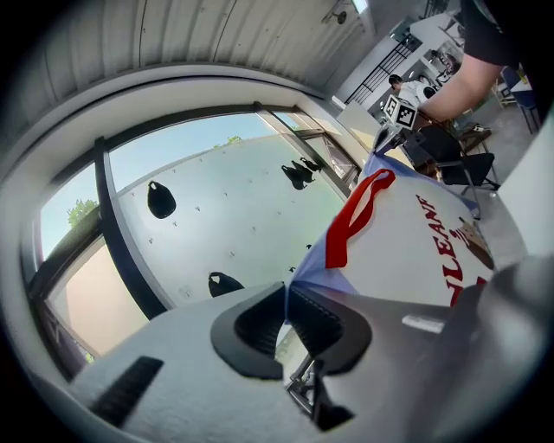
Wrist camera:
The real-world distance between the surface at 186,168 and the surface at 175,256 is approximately 0.574m.
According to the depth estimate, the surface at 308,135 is 1.605m from the camera.
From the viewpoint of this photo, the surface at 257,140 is 1.158m away.
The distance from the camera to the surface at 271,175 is 1.035m.
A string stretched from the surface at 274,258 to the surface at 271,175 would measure 0.652m.
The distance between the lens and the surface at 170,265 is 0.508m.
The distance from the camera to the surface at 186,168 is 0.735m.
